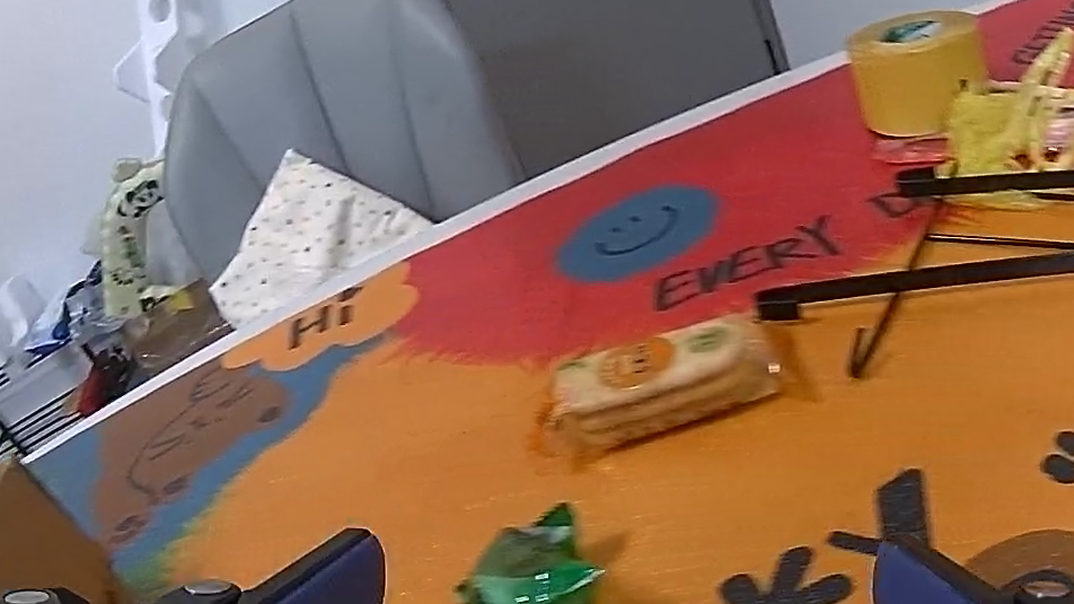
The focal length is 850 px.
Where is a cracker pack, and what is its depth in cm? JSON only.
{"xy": [661, 378], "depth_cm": 32.0}
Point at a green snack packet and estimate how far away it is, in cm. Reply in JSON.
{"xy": [527, 584], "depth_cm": 24.9}
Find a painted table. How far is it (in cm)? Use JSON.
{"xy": [484, 385], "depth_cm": 40.4}
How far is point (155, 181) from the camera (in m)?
1.500
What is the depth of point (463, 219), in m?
0.579
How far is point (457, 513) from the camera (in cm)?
33.8
